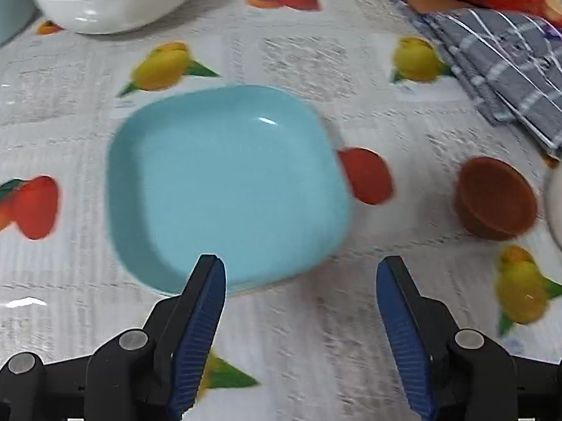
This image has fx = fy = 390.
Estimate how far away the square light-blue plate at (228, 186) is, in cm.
23.3
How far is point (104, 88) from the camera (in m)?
0.31
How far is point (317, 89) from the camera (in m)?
0.33
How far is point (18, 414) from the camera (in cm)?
4.8
